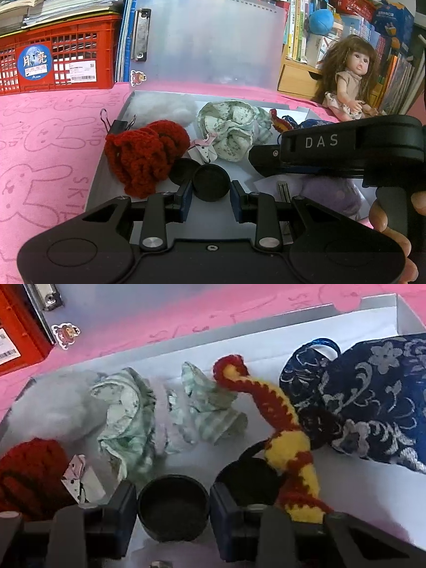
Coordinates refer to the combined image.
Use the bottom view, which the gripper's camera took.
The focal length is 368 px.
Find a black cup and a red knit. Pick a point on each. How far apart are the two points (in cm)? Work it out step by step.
Black cup: pixel (173, 513), depth ≈ 14.3 cm
Red knit: pixel (13, 483), depth ≈ 20.1 cm
Offset across the image ≈ 9.5 cm
Depth offset = 20.1 - 14.3 = 5.8 cm
Total distance = √(offset across the image² + depth offset²) = √(9.5² + 5.8²) = 11.1 cm
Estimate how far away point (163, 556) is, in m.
0.150
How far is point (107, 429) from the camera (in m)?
0.188
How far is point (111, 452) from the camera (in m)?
0.179
